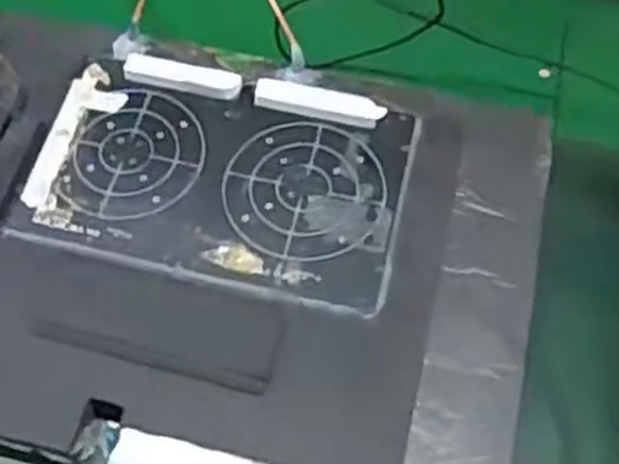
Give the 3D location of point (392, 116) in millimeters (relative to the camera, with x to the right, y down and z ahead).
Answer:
(48, -67, 515)

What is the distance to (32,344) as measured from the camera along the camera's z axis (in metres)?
0.44

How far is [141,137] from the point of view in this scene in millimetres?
503

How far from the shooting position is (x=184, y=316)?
1.484ft

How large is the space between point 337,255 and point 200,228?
2.98 inches

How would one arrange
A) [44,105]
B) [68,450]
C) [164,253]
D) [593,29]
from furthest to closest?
[593,29] → [44,105] → [164,253] → [68,450]

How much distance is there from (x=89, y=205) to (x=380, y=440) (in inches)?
7.90

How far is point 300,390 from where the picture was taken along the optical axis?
438 mm

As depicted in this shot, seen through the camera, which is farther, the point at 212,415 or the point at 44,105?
the point at 44,105

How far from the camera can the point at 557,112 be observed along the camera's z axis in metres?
0.58

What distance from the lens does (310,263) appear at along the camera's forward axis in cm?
47.0

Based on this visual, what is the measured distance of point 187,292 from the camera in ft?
1.50

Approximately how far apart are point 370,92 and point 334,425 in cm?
20.3

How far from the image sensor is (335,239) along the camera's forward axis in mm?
477

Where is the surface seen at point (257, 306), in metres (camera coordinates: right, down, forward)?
(-0.027, 0.039, 0.456)

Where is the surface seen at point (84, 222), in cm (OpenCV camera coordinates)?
(-12.4, -0.5, 47.4)

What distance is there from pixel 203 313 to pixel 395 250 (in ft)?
0.35

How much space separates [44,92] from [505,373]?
1.028 ft

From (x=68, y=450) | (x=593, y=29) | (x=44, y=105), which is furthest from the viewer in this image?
(x=593, y=29)

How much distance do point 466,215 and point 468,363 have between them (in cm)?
8.6

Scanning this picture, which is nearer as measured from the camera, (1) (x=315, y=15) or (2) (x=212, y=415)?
(2) (x=212, y=415)

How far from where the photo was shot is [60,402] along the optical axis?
1.411 ft
